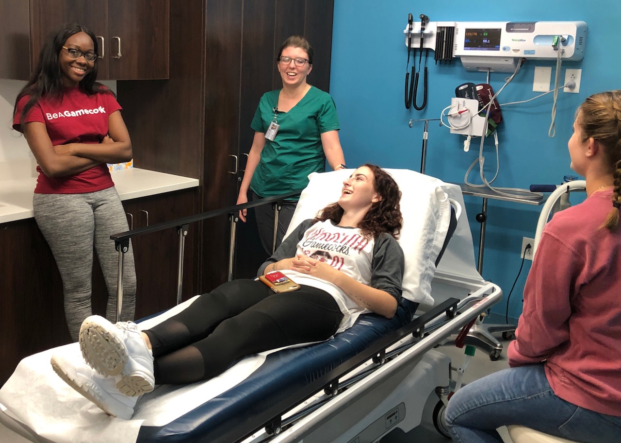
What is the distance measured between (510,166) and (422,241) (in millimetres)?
1318

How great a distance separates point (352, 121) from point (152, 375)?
106 inches

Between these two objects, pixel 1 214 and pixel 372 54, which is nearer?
pixel 1 214

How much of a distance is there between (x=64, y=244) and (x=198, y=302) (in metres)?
0.85

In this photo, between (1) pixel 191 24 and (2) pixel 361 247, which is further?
(1) pixel 191 24

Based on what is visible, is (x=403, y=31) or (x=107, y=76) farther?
(x=403, y=31)

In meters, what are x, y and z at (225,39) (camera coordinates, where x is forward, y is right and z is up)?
(3.20, -0.43, 0.92)

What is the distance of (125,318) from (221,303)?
2.99ft

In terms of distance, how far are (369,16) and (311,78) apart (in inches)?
19.6

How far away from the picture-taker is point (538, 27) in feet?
10.3

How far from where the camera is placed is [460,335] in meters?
2.41

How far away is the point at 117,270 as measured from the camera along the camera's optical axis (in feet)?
8.86

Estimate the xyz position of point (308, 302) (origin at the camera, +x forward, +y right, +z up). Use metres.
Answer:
(2.04, -0.01, -0.26)

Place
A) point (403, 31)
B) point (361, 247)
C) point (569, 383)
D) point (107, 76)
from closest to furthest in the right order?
point (569, 383) < point (361, 247) < point (107, 76) < point (403, 31)

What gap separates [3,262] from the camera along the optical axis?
8.30 feet

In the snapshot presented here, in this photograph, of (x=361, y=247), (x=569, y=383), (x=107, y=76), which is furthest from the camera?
(x=107, y=76)

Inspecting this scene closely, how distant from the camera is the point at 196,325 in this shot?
6.15 ft

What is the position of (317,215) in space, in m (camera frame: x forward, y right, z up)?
(2.62, 0.03, 0.02)

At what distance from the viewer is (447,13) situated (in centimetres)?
351

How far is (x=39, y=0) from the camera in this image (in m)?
2.61

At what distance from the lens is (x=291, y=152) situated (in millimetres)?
3102

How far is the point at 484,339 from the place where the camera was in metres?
3.19

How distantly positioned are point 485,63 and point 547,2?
415 mm
